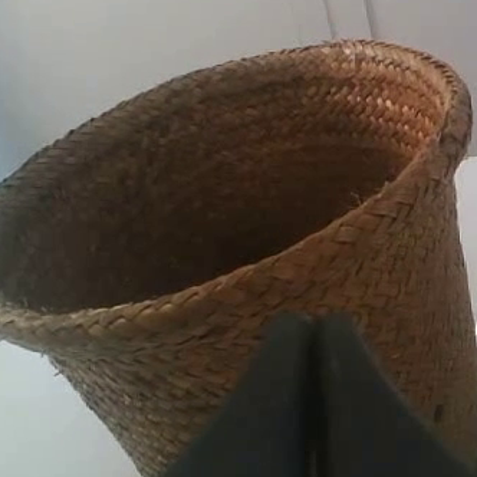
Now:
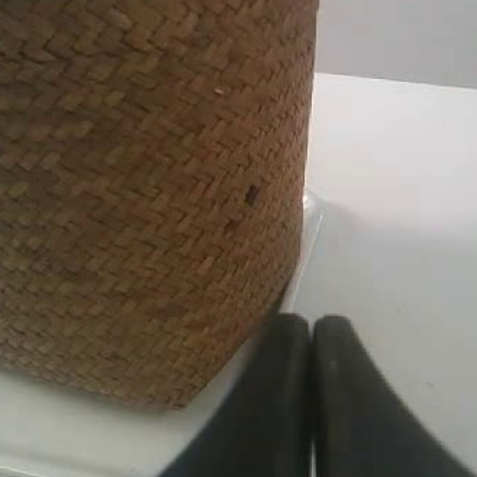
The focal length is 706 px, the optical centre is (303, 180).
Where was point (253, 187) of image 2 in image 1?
[438, 406]
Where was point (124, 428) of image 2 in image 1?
out of view
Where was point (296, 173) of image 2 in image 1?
[469, 358]
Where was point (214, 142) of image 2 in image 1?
[400, 392]
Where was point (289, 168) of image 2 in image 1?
[463, 365]
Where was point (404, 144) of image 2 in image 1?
out of view
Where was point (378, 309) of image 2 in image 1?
out of view
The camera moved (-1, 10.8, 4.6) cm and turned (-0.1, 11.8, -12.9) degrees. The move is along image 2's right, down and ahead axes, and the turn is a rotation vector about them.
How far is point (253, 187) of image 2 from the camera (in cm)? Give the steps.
Same point in image 1: (438, 406)
Lens distortion: small
Without the rotation = (438, 406) rotated by (0.1, -11.8, 12.9) degrees = (239, 410)
Shift in y = 410 - 187 = 223 px
Pixels from centre = 410 - 180 = 230 px
Depth = (focal length · move down - pixels from centre · move ahead) / shift = (706 · 10.8 - 230 · 4.6) / 223 = (7624.8 - 1058) / 223 = 6566.8 / 223 = 29.4 cm
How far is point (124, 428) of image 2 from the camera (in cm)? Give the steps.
Same point in image 1: out of view, so can't triangulate
Estimated depth ≈ 31.6 cm
